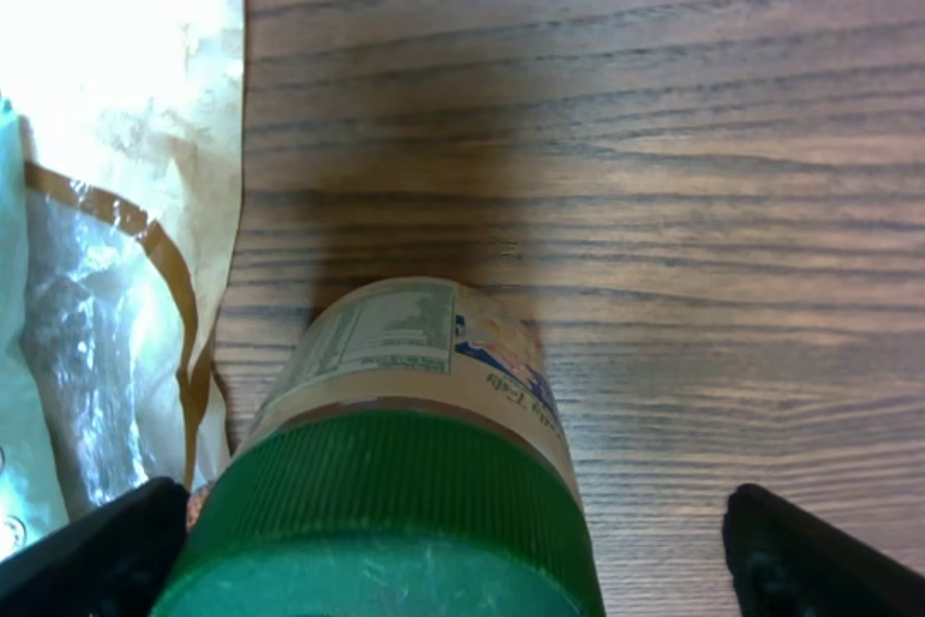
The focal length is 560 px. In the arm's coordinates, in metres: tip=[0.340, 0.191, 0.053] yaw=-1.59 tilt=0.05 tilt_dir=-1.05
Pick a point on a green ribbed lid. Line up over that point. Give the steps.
Green ribbed lid: pixel (387, 513)
Where the gripper would land: (459, 349)
Gap right in the picture ≈ -0.010 m
Gap up in the picture ≈ 0.021 m (measured parallel to the ground, though from here the point appears below the landing spot)
Picture right, in the arm's axes = (cos(yaw), sin(yaw)) = (cos(-1.59), sin(-1.59)) = (-0.019, -1.000)
Picture up, in the arm's axes = (-sin(yaw), cos(yaw)) = (1.000, -0.019)
Move = gap right × picture right + gap up × picture up = -0.010 × (-0.019, -1.000) + 0.021 × (1.000, -0.019) = (0.021, 0.010) m
Goal = tip + move = (0.340, 0.191) + (0.021, 0.010) = (0.361, 0.201) m
Length of the move = √(0.021² + 0.010²) = 0.023 m
Lined up before moving (within 0.02 m)? 0.023 ≥ 0.02, so no
